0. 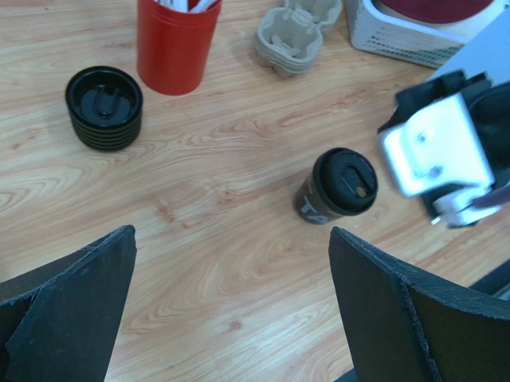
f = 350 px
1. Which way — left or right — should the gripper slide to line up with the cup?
Left
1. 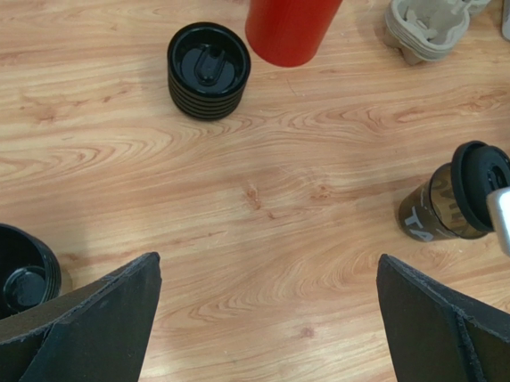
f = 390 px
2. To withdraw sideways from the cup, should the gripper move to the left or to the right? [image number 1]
Left
